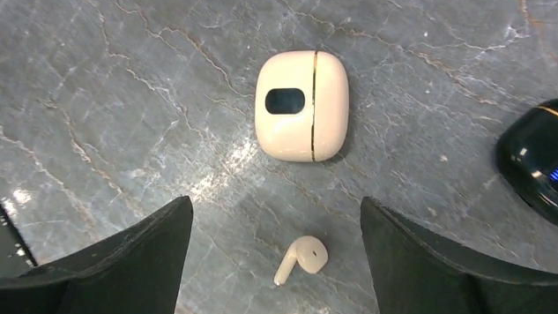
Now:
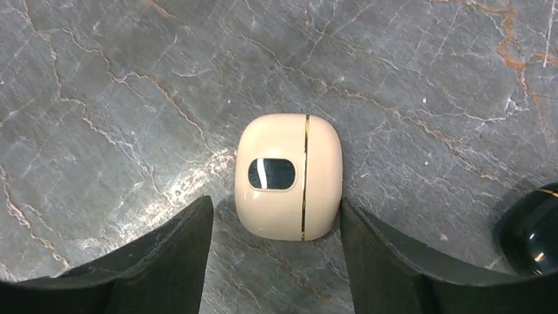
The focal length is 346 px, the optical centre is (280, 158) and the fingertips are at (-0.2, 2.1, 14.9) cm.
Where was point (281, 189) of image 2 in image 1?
[293, 114]
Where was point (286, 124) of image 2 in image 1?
[297, 59]
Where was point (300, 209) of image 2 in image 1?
[309, 131]
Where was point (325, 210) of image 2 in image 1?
[333, 133]
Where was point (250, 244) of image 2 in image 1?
[269, 169]
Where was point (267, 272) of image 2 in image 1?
[284, 192]
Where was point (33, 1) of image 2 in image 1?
out of view
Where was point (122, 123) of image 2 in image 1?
[160, 72]
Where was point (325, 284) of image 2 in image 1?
[335, 202]
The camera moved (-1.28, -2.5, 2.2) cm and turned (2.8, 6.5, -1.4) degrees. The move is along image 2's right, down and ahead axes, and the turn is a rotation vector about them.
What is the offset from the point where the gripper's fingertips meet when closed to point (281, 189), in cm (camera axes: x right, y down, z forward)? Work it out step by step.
In image 1: (293, 114)
Lens distortion: small
Without the rotation = (293, 114) rotated by (-2.8, -6.5, 1.4) degrees = (255, 131)
Disparity in y = 131 - 189 = -58 px
Pixels from centre = 131 - 158 = -27 px
Depth = (focal length * move down - pixels from centre * move ahead) / disparity = (346 * (-2.5) - (-27) * 2.2) / (-58) = (-865 - (-59.4)) / (-58) = -805.6 / (-58) = 13.9 cm
Right of the camera = (x - centre x) * depth / focal length = (281 - 280) * 13.9 / 346 = 0.0 cm
Down from the camera = (y - centre y) * depth / focal length = (189 - 158) * 13.9 / 346 = 1.2 cm
Offset = (right, down, depth) - fingertips = (0.0, 1.2, 13.9) - (-0.2, 2.1, 14.9) = (0.2, -0.9, -1.0) cm
Between the fingers? maybe
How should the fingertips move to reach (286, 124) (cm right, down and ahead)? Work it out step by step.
In image 1: (297, 59)
Lens distortion: small
Without the rotation = (297, 59) rotated by (-2.8, -6.5, 1.4) degrees = (260, 77)
Disparity in y = 77 - 124 = -47 px
Pixels from centre = 77 - 158 = -81 px
Depth = (focal length * move down - pixels from centre * move ahead) / disparity = (346 * (-2.5) - (-81) * 2.2) / (-47) = (-865 - (-178.2)) / (-47) = -686.8 / (-47) = 14.6 cm
Right of the camera = (x - centre x) * depth / focal length = (286 - 280) * 14.6 / 346 = 0.3 cm
Down from the camera = (y - centre y) * depth / focal length = (124 - 158) * 14.6 / 346 = -1.4 cm
Offset = (right, down, depth) - fingertips = (0.3, -1.4, 14.6) - (-0.2, 2.1, 14.9) = (0.5, -3.5, -0.3) cm
Between the fingers? no
